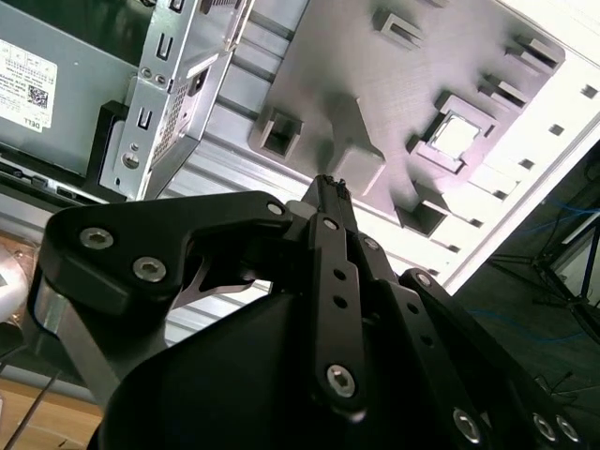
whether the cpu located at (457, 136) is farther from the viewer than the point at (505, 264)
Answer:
no
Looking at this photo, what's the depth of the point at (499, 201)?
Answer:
approximately 40.1 cm
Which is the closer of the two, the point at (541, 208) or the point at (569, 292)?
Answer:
the point at (569, 292)
